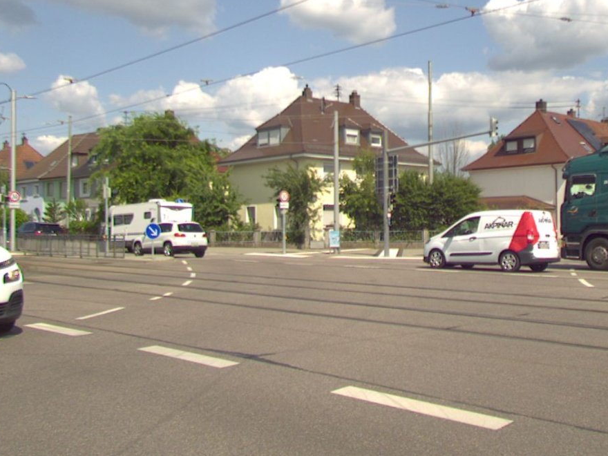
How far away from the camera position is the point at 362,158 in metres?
42.6

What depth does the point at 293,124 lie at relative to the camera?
50.2 metres

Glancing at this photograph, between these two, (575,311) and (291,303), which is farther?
(291,303)

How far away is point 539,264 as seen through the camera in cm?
1762

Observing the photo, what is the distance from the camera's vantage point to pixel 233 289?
16229mm

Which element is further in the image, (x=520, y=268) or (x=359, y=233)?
(x=359, y=233)

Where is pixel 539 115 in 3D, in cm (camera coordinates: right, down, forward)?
(2001, -931, 5665)

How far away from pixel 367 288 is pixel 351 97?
137ft

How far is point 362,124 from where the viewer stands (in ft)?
178

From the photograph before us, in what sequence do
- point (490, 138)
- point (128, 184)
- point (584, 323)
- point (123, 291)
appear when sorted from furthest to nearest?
point (128, 184) → point (490, 138) → point (123, 291) → point (584, 323)

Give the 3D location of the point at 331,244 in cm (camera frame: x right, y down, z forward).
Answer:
(163, 92, 3862)

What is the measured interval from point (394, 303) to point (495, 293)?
8.91 feet

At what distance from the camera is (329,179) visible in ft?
140

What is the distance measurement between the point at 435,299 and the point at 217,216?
34.9 meters

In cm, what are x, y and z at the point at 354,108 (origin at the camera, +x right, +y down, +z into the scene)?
(417, -952, 5575)

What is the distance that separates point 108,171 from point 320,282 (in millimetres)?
50110

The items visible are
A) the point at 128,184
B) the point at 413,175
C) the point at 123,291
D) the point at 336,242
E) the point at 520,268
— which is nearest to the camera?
the point at 123,291

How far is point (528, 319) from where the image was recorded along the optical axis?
1013cm

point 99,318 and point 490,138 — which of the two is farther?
point 490,138

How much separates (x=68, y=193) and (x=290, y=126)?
23.1 meters

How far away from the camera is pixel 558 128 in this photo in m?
56.7

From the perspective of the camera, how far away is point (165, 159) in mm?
52362

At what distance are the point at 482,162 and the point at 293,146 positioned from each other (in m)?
18.7
